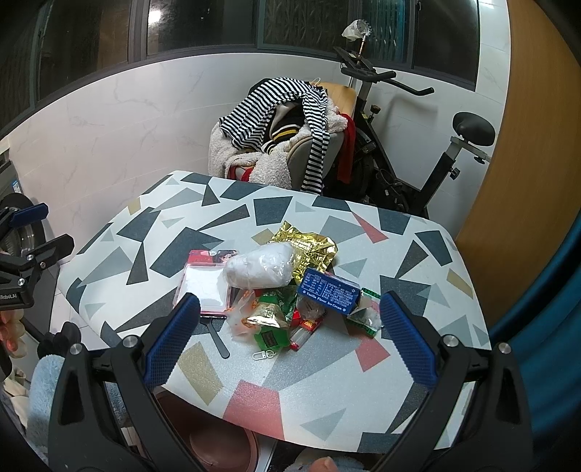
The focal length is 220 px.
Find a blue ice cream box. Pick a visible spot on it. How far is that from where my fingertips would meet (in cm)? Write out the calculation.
Where the fingertips would meet: at (293, 294), depth ≈ 12.9 cm
Blue ice cream box: at (328, 292), depth ≈ 30.0 cm
Ahead = object depth - fingertip depth = 30.0 - 12.9 = 17.1 cm
Right of the fingertips ≈ 5.1 cm
Down from the fingertips ≈ 4.6 cm
Straight-line distance = √(ahead² + right² + down²) = √(17.1² + 5.1² + 4.6²) = 18.4 cm
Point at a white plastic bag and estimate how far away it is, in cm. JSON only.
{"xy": [259, 268], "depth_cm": 30.9}
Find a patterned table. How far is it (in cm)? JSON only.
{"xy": [326, 381], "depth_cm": 25.6}
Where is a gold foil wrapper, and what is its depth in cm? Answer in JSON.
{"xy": [308, 245], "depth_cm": 43.1}
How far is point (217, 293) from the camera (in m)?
0.354
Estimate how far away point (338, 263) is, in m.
0.438
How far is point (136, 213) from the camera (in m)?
0.536
